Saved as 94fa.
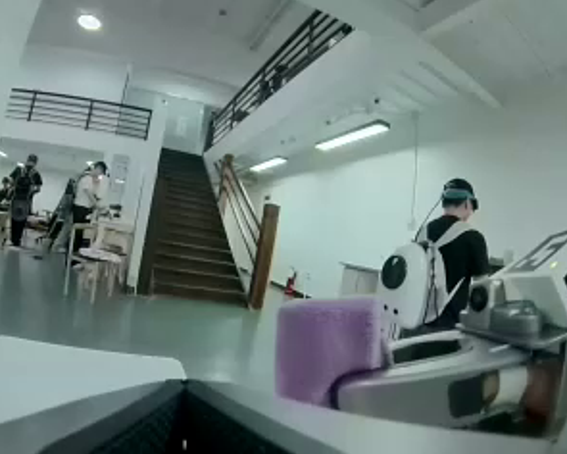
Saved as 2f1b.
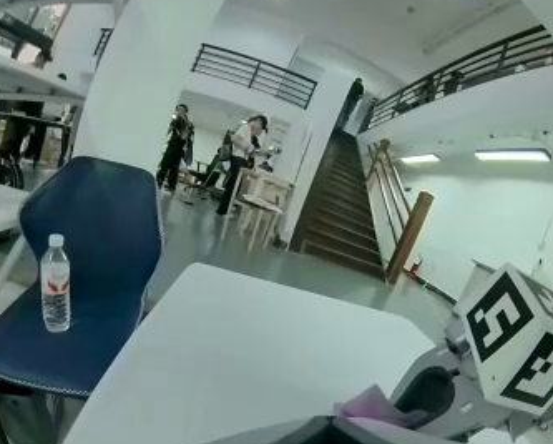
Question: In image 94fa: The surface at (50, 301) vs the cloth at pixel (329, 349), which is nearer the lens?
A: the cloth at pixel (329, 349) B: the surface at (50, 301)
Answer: A

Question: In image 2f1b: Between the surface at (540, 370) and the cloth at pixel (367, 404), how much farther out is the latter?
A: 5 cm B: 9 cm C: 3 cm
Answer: B

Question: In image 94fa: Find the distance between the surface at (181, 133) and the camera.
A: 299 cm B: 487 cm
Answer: B

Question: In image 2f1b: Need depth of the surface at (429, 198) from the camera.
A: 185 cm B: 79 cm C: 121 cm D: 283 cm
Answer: D

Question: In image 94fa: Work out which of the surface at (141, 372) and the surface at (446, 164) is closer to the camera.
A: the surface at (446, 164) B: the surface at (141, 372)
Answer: B

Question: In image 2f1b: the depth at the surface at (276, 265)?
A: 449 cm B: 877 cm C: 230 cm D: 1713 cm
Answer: C

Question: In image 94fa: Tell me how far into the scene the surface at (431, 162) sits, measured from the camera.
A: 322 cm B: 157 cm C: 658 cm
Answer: A

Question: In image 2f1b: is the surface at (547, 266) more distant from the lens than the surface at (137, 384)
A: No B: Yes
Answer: B

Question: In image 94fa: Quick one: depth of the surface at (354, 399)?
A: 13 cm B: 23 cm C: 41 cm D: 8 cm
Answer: A

